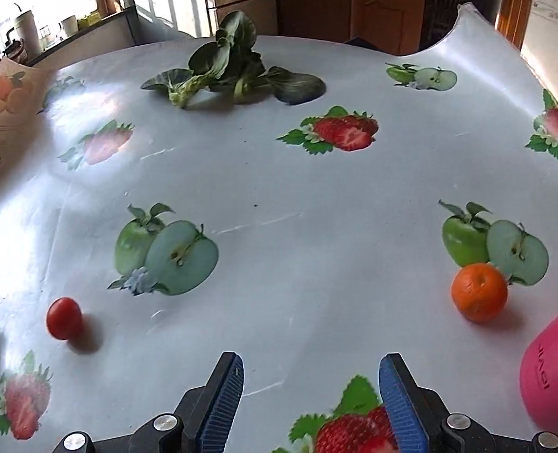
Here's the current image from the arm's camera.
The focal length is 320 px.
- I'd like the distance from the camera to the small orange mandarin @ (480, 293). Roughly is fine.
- About 0.16 m
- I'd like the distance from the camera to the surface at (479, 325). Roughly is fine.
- About 0.17 m
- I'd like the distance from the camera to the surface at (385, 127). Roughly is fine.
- About 0.29 m
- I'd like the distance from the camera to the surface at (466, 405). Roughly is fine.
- About 0.13 m
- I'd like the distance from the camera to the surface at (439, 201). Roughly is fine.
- About 0.23 m
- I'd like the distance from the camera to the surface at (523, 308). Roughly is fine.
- About 0.17 m
